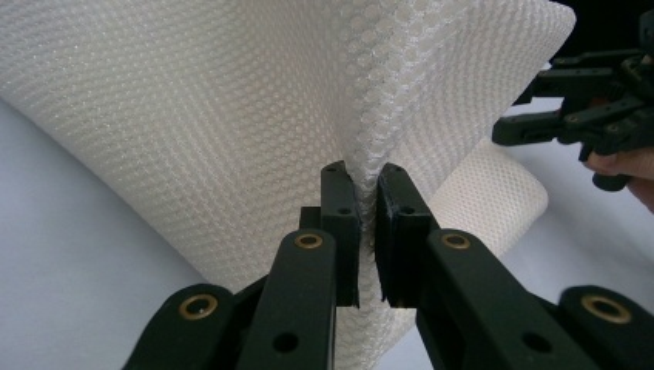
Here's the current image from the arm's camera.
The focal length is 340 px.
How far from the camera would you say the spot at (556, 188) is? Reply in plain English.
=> The camera depth at the spot at (556, 188) is 14 inches.
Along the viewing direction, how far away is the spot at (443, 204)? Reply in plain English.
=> The estimated depth of the spot at (443, 204) from the camera is 10 inches.
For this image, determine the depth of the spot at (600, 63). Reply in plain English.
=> In this image, the depth of the spot at (600, 63) is roughly 10 inches.
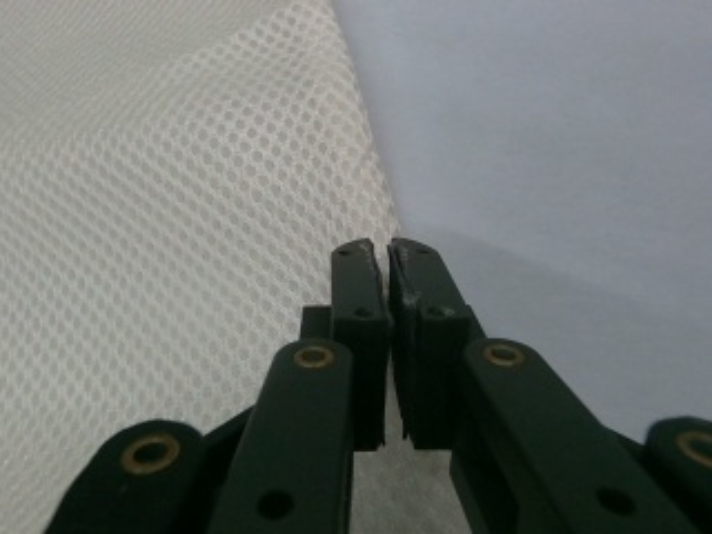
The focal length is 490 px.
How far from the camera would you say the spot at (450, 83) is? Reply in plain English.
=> The camera depth at the spot at (450, 83) is 6 inches.
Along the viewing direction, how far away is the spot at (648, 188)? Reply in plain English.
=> The estimated depth of the spot at (648, 188) from the camera is 5 inches.
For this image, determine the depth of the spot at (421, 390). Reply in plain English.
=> In this image, the depth of the spot at (421, 390) is roughly 3 inches.
